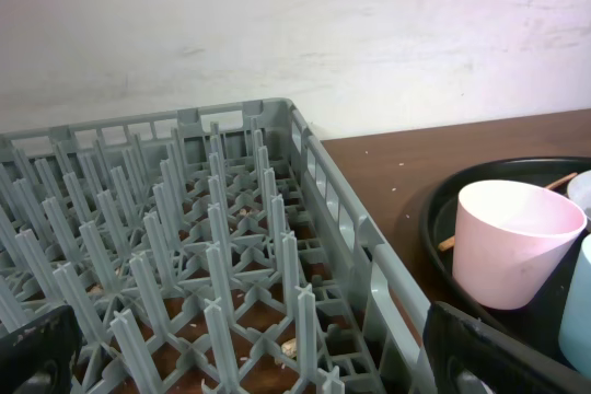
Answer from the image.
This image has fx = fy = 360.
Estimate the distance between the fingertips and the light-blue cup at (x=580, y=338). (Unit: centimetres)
About 25.2 cm.
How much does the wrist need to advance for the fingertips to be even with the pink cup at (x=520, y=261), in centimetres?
The pink cup at (x=520, y=261) is 12.9 cm ahead.
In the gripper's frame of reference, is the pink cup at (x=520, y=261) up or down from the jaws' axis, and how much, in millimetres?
It's 74 mm down in the gripper's frame.
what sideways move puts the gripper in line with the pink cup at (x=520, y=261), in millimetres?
Probably 184 mm right.
